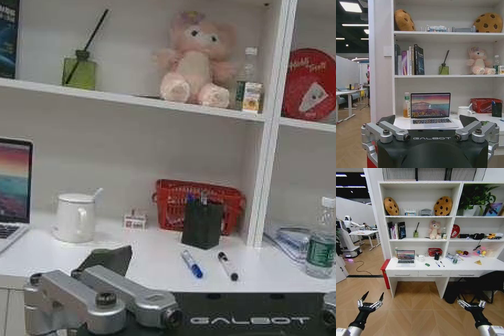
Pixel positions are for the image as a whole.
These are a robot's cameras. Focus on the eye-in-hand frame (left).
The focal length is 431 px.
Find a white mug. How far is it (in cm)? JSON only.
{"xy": [73, 217], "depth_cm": 92.6}
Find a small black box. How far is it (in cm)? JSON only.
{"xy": [202, 225], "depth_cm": 101.6}
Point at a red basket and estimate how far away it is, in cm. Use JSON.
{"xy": [171, 207], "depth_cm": 113.1}
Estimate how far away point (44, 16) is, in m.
1.21
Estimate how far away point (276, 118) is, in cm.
107.3
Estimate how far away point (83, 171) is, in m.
1.26
